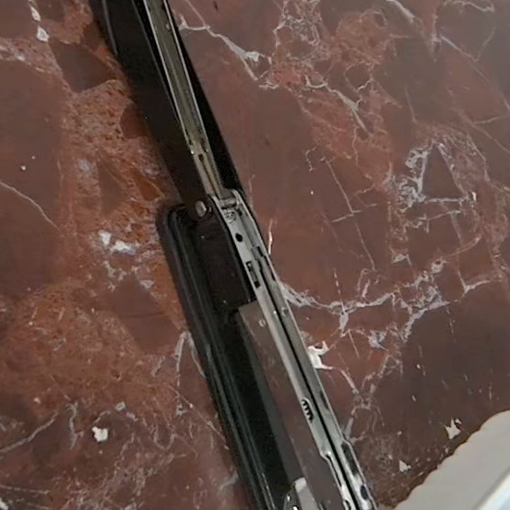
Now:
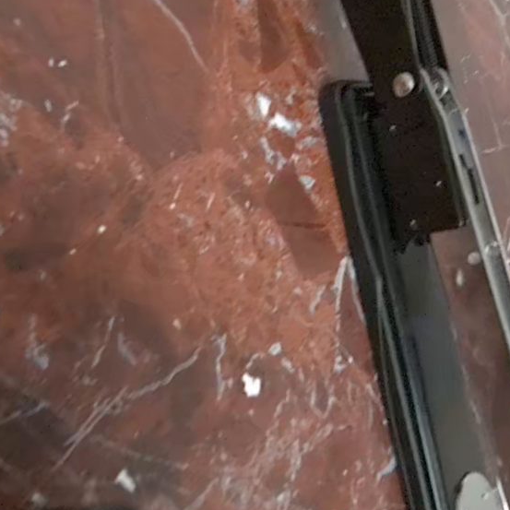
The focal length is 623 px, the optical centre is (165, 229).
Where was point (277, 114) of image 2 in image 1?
[117, 242]
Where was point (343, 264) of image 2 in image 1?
[182, 337]
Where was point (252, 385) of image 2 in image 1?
[101, 434]
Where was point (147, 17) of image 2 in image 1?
[6, 203]
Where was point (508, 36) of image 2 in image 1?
[362, 118]
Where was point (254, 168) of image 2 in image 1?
[98, 284]
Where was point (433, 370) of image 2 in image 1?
[262, 405]
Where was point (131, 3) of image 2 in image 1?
out of view
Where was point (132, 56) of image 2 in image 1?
out of view
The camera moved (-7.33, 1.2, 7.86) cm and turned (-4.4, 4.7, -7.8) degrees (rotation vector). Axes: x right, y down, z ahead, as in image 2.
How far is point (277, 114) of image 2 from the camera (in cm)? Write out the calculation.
Same point in image 1: (117, 242)
Lens distortion: small, but non-square pixels can throw off triangulation
Depth ≈ 18.1 cm
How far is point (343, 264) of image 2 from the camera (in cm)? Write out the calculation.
Same point in image 1: (182, 337)
Lens distortion: small, but non-square pixels can throw off triangulation
Depth ≈ 19.0 cm
